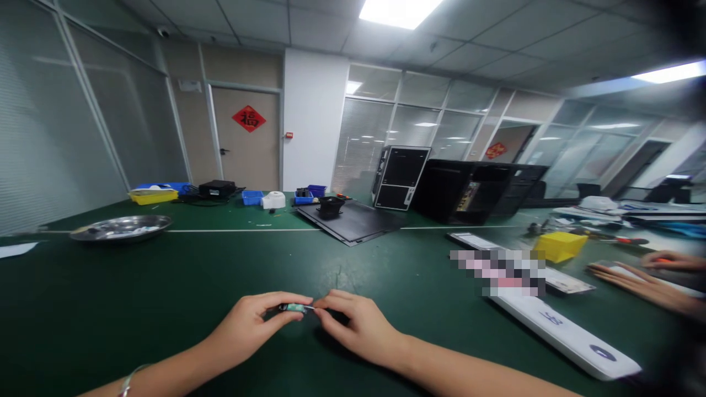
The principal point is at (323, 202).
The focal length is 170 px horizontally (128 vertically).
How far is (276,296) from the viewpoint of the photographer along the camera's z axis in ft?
0.793

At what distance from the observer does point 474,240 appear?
0.590 meters

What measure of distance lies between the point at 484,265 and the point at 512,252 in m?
0.080

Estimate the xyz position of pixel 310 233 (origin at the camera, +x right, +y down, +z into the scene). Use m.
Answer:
(-0.045, 0.141, 0.591)

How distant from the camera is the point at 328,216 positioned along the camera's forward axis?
2.398 ft

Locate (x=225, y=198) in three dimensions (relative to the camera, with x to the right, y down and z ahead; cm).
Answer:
(-50.4, -2.8, 89.1)

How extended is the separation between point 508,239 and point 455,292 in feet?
1.968

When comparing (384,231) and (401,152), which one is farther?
(401,152)

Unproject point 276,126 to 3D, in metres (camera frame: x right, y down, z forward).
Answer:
(-0.720, -1.535, 2.625)

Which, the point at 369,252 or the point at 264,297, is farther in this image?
the point at 369,252

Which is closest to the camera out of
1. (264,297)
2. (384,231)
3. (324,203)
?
(264,297)

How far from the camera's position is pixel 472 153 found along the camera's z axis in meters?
3.261

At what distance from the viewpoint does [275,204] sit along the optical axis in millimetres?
827

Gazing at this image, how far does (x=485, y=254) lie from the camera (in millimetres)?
452

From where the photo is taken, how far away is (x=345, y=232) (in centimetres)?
60.1

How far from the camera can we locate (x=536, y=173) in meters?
0.822

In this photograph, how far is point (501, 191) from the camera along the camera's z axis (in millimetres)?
715

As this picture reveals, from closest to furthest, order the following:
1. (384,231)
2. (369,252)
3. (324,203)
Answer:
(369,252)
(384,231)
(324,203)

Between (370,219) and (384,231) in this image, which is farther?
(370,219)

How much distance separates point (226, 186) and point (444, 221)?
1.127 m

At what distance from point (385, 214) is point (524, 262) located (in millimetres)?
482

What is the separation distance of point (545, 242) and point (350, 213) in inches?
24.39

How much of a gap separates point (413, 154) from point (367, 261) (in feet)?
2.168
